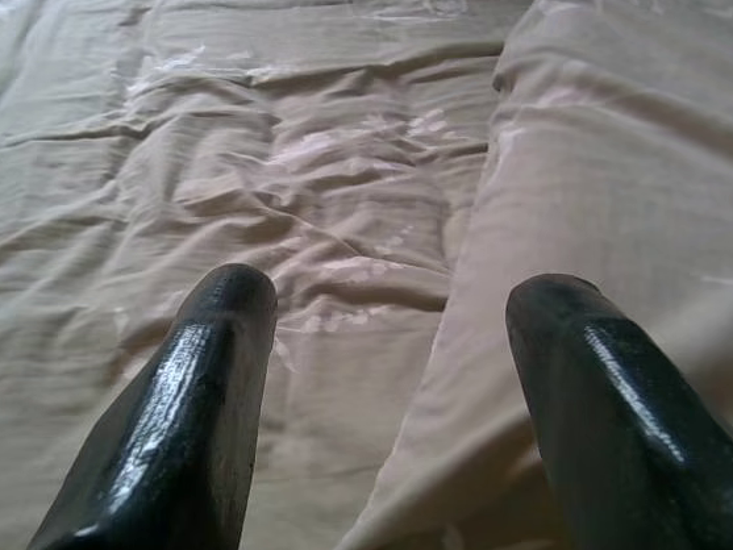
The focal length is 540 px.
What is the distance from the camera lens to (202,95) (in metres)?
0.569

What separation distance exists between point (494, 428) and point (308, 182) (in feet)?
1.044

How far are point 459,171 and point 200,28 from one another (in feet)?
1.323

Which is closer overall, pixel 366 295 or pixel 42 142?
pixel 366 295

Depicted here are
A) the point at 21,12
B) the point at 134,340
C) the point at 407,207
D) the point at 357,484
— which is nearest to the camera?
the point at 357,484

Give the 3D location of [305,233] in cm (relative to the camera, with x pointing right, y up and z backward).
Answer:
(-5.1, 3.4, -43.9)

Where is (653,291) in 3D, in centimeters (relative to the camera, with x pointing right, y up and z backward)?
(14.0, -0.8, -25.9)

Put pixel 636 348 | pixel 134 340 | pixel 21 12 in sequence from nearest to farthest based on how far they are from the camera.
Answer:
pixel 636 348
pixel 134 340
pixel 21 12

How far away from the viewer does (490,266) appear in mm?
311

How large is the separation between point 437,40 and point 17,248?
1.674 ft

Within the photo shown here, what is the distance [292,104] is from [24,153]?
0.269 meters

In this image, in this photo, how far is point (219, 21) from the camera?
0.672 meters

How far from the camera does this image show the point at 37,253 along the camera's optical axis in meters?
0.418

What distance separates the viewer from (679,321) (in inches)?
9.54

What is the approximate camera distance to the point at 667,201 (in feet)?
1.002

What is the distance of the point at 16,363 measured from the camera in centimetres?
35.2

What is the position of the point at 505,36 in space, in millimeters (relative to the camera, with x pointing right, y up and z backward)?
(173, 297, -650)

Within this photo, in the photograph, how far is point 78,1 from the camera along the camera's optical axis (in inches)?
27.96

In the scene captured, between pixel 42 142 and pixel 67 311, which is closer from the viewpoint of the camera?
pixel 67 311

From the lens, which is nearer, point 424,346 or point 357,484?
point 357,484

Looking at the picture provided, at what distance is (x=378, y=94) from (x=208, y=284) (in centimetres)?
53.1

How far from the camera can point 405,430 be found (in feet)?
0.895

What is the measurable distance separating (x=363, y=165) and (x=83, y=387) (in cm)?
30.1
